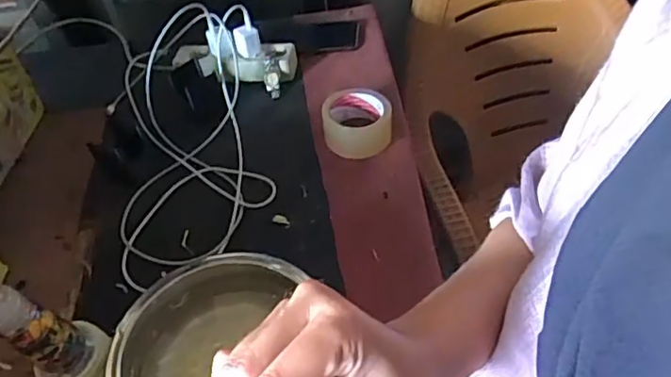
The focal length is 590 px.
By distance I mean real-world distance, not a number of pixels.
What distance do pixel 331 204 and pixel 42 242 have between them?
392 mm

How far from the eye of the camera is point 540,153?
0.41 metres

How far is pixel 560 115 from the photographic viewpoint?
1.34 m

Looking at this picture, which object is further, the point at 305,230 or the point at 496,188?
the point at 496,188

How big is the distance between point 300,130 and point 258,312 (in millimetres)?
312

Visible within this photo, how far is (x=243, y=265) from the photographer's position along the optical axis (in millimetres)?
668

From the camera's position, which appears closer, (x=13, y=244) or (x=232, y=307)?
(x=232, y=307)

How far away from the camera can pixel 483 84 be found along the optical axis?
4.217 ft

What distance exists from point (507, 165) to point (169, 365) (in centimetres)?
93.8

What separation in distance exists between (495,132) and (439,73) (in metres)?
0.20

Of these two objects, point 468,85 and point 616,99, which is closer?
point 616,99

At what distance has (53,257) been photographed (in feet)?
2.58

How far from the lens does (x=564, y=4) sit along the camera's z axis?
1287 millimetres

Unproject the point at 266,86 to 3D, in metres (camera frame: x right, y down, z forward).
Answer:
(-0.114, -0.168, 0.973)

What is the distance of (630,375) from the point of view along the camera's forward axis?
0.751 feet

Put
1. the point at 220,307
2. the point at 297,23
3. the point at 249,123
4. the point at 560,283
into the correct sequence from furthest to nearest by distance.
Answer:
the point at 297,23 → the point at 249,123 → the point at 220,307 → the point at 560,283

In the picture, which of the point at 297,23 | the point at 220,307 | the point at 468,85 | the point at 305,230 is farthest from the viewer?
the point at 468,85

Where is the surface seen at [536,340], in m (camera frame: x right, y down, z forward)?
(0.097, 0.073, 0.285)

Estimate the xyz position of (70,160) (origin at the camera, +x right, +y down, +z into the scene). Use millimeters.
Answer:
(-386, -40, 864)

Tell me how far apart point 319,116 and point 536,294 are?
64.7 cm

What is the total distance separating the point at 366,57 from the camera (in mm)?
1028

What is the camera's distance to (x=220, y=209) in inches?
31.74

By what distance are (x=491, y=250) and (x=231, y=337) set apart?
36.4 centimetres
